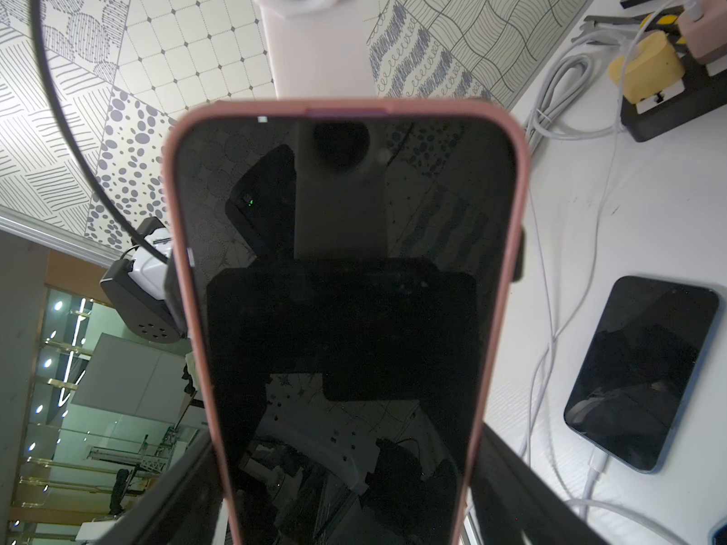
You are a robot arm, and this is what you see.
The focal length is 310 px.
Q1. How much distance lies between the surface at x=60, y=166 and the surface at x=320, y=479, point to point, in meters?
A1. I'd say 0.779 meters.

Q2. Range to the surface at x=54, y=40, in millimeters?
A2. Approximately 452 millimeters.

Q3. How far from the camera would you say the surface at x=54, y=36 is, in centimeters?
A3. About 45.1 centimeters from the camera.

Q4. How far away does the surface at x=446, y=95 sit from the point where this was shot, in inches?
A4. Somewhere near 24.6 inches.

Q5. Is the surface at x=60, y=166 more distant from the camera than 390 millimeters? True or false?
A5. true

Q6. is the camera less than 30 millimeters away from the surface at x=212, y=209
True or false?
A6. false

